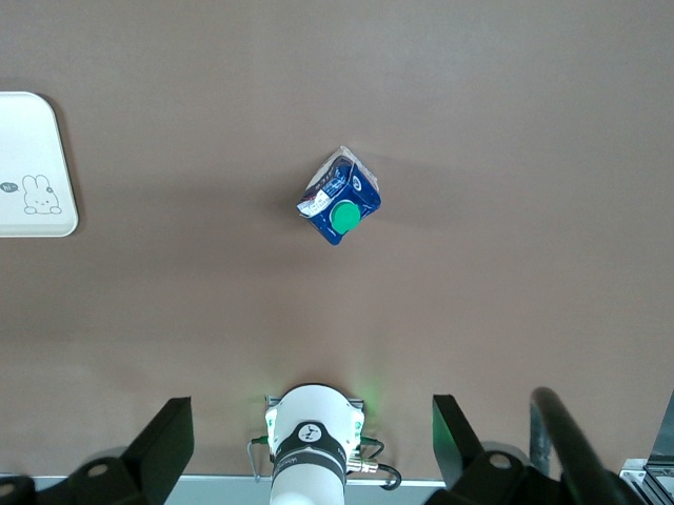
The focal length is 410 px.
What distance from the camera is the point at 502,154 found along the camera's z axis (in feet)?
2.02

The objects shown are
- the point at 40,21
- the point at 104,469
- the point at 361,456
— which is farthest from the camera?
the point at 361,456

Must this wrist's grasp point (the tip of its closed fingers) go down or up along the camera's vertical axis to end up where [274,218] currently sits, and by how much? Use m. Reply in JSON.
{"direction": "up", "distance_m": 0.117}

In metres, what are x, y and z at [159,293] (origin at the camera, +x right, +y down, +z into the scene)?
(-0.312, 0.067, 0.704)

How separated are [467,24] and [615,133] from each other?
27.7 cm

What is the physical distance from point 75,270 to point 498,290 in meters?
0.72

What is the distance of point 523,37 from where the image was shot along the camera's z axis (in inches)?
22.13

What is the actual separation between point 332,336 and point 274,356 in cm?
11.5

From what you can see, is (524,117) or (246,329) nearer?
(524,117)

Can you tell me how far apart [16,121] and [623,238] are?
3.172 ft

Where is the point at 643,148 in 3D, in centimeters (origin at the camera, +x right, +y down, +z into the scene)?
(46.1, -16.0, 61.1)

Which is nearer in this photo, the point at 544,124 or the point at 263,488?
the point at 544,124

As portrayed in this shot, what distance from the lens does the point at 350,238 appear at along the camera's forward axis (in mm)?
667

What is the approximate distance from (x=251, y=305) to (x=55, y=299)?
1.138ft

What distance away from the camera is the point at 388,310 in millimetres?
712

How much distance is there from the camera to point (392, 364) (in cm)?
74.9

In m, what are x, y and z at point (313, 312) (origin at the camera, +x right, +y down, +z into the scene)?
(-0.046, 0.103, 0.715)

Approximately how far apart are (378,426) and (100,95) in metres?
0.75

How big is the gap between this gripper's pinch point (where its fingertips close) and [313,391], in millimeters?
614

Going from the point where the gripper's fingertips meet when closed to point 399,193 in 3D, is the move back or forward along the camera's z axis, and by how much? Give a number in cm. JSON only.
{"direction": "forward", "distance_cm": 47.7}

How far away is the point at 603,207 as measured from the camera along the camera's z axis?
643 mm

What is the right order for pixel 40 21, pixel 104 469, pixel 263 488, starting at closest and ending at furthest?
1. pixel 104 469
2. pixel 40 21
3. pixel 263 488

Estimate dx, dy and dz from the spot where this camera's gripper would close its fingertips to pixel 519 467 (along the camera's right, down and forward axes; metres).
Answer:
(0.056, -0.006, -0.063)

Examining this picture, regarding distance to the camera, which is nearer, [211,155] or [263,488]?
[211,155]

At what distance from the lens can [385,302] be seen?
0.71 m

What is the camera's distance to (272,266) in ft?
2.25

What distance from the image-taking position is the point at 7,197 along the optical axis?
2.110ft
